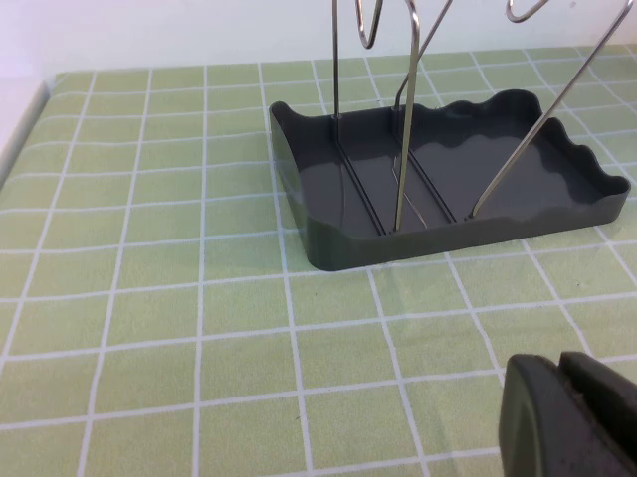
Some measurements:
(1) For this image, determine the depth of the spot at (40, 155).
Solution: The depth is 45.6 centimetres.
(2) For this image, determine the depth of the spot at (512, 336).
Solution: The depth is 31.6 centimetres.
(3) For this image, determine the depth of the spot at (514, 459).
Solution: The depth is 10.2 centimetres.
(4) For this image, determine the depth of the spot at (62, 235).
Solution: The depth is 38.4 centimetres.
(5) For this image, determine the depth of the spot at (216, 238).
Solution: The depth is 37.8 centimetres.
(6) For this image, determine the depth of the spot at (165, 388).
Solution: The depth is 29.4 centimetres.
